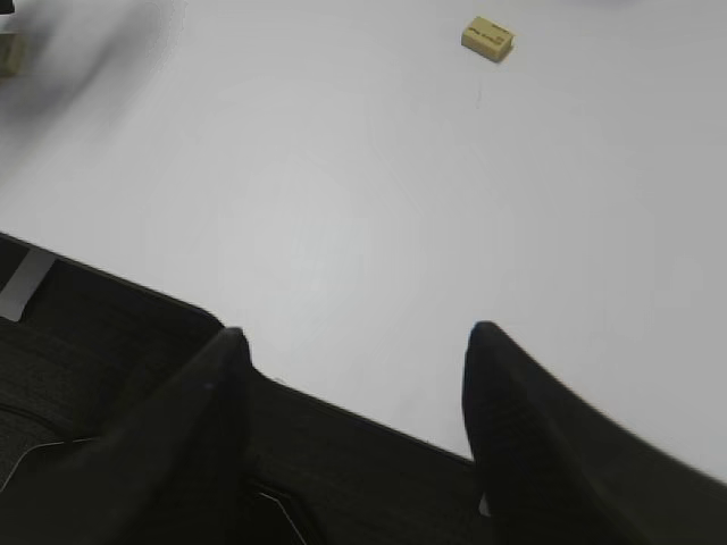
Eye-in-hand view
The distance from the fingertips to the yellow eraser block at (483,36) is 339 mm.
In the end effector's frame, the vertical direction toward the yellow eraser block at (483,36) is up.
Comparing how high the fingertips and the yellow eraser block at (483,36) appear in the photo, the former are lower.
